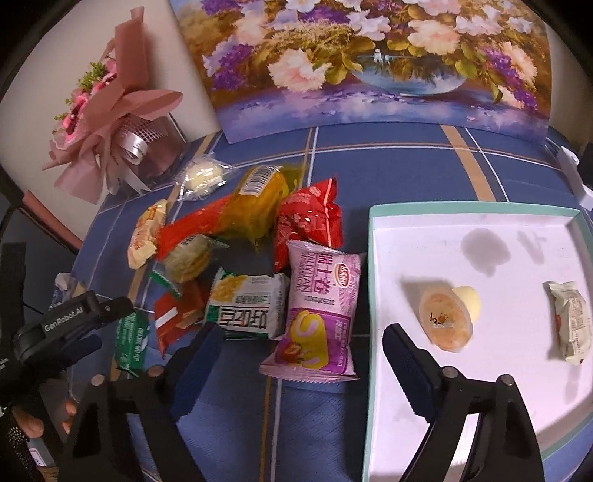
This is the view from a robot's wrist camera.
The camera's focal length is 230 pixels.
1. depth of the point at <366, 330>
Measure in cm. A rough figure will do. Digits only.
16
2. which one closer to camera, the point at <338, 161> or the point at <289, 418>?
point at <289, 418>
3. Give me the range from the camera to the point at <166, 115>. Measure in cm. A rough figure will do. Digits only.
32
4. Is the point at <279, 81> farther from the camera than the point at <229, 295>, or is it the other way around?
point at <279, 81>
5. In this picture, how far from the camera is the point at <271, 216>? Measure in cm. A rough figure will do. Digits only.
22
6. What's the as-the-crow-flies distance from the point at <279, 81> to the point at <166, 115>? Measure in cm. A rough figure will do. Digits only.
25
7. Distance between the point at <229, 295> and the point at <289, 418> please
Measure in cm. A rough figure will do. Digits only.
11
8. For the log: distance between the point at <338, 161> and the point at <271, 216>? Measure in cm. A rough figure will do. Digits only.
11
